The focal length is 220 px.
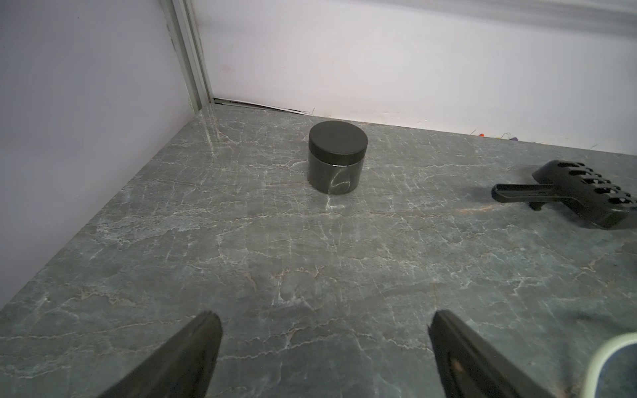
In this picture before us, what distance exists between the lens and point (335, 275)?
20.6cm

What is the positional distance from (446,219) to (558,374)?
0.14m

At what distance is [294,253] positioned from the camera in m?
0.22

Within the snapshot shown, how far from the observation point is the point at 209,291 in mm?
188

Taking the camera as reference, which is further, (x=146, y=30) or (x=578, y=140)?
(x=578, y=140)

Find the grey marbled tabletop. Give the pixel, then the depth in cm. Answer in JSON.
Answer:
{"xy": [310, 258], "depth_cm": 21.6}

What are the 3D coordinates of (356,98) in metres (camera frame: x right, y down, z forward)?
(0.064, -0.166, 0.404)

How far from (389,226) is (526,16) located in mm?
365

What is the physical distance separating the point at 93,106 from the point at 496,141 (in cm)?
59.1

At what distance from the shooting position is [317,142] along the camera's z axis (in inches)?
9.78

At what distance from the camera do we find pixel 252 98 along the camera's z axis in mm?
425

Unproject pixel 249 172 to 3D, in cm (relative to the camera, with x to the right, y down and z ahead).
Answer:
(-9.3, -2.8, 29.2)

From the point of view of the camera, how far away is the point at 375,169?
1.040ft

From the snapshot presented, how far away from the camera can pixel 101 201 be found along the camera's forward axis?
261 millimetres

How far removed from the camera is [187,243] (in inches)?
8.55

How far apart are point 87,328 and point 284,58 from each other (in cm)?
38.7

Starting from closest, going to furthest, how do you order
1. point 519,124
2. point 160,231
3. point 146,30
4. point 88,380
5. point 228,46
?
point 88,380, point 160,231, point 146,30, point 228,46, point 519,124

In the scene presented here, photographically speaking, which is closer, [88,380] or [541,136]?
[88,380]
